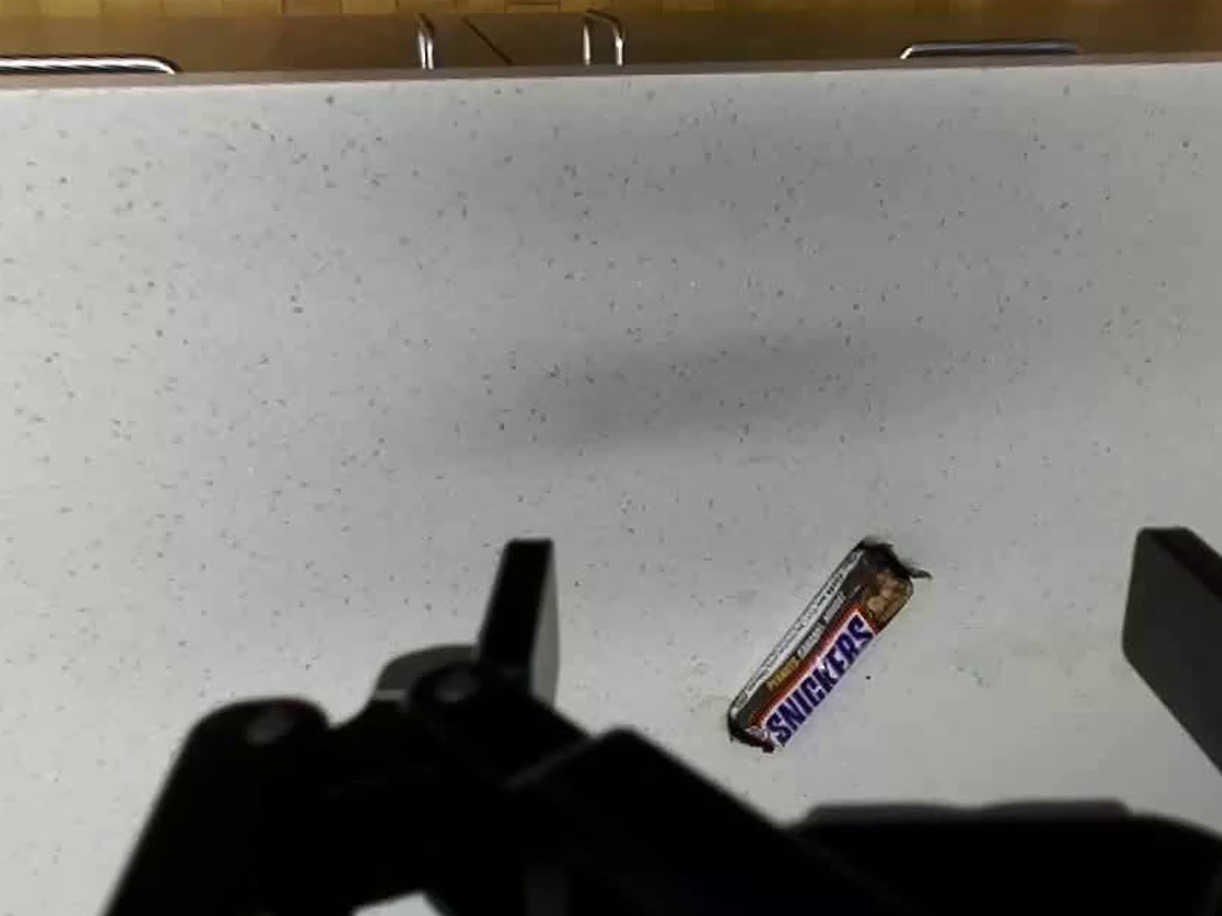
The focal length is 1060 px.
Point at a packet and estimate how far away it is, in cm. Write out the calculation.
Location: (822, 647)
Edge pixels: (740, 740), (897, 555)
Span in the image = √((897 - 740)² + (740 - 555)²) = 243 px
Physical span ≈ 12.0 cm
Depth = focal length · physical span / span in the image = 1060 · 12.0 / 243 = 52.3 cm
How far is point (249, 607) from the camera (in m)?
0.441
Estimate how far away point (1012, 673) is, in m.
0.559
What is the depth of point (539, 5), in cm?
116.4
